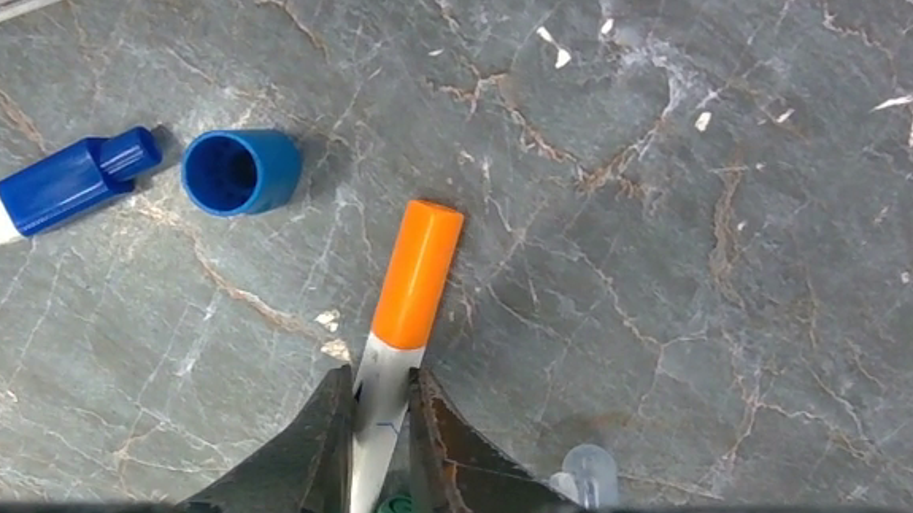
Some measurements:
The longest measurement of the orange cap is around 3.1 centimeters.
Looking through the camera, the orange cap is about 13.9 centimeters away.
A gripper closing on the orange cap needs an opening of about 1.3 centimeters.
